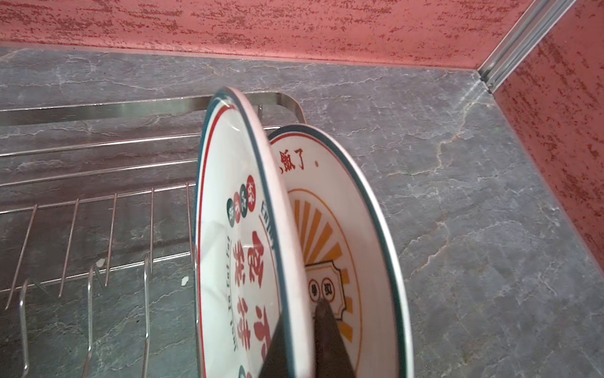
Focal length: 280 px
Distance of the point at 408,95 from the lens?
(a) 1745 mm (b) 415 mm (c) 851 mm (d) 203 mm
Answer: (b)
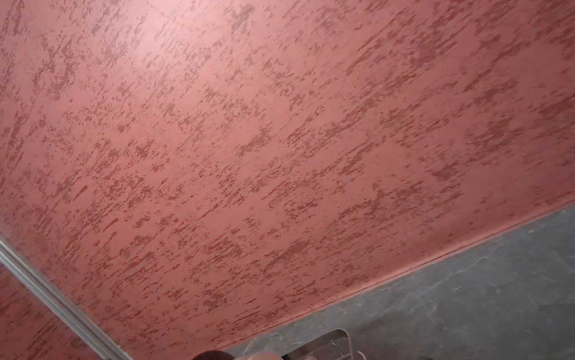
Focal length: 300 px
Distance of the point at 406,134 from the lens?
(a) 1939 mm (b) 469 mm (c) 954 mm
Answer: (b)
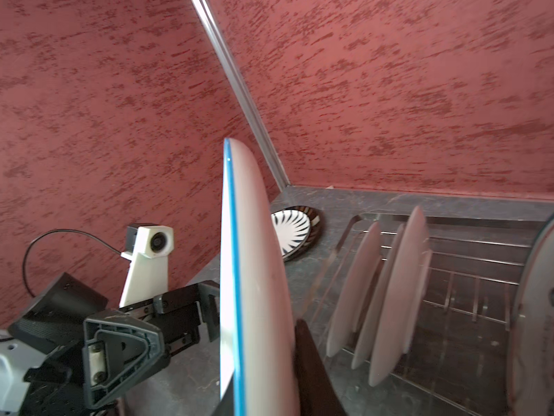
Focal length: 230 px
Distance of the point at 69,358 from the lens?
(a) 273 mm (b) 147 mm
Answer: (a)
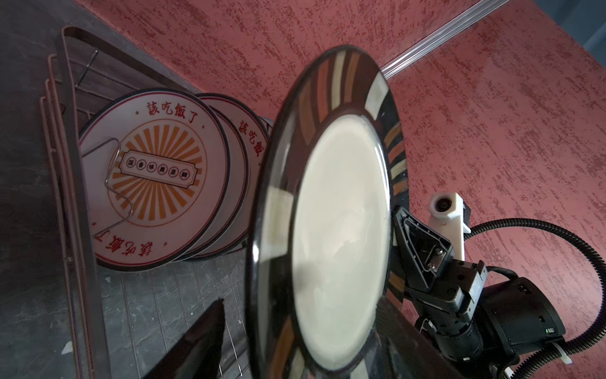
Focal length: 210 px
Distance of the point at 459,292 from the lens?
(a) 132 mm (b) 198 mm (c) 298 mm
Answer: (b)
